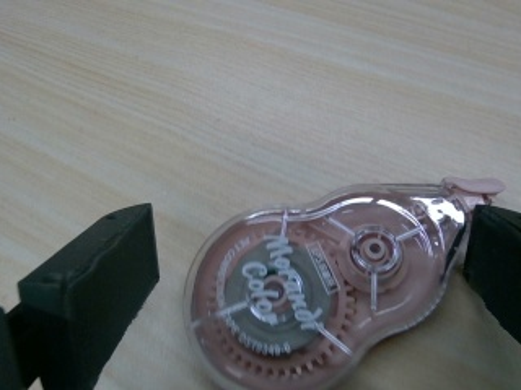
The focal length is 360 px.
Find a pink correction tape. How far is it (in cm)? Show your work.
Position in the image: (316, 278)
Edges: (188, 325), (454, 257)
Size in pixels = √((454 - 188)² + (325 - 257)²) = 275 px
Physical size ≈ 6.6 cm
Distance = focal length × physical size / size in pixels = 360 × 6.6 / 275 = 8.6 cm
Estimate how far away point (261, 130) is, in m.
0.132
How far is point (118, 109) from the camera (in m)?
0.146
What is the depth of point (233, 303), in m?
0.080
